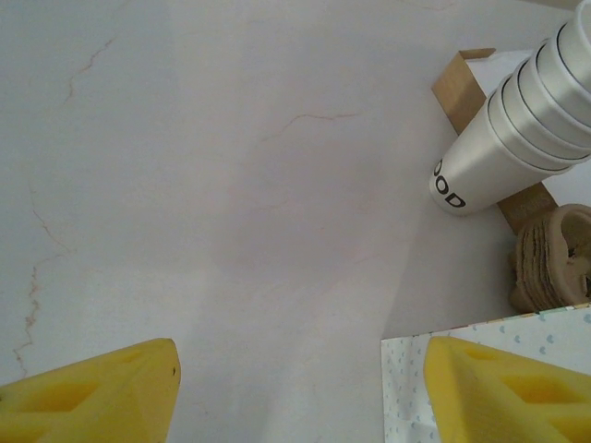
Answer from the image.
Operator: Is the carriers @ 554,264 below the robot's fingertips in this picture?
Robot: No.
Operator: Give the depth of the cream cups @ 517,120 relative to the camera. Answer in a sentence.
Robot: The photo places the cream cups @ 517,120 at a depth of 26.1 cm.
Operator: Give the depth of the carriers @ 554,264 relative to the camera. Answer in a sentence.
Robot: The photo places the carriers @ 554,264 at a depth of 28.5 cm.
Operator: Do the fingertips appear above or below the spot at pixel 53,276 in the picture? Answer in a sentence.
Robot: The fingertips appear below the spot at pixel 53,276 in the picture.
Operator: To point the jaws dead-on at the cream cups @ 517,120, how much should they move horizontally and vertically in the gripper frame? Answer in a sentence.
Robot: The in-plane displacement from the gripper axis to the cream cups @ 517,120 amounts to 15.8 cm to the right and 2.5 cm up.
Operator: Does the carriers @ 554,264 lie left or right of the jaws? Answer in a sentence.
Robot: The side of the gripper that the carriers @ 554,264 is on is the right.
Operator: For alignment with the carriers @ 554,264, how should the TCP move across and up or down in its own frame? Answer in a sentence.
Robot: Aligning the claw with the carriers @ 554,264 in the gripper's own frame takes 20.2 cm to the right and 8.3 cm down.
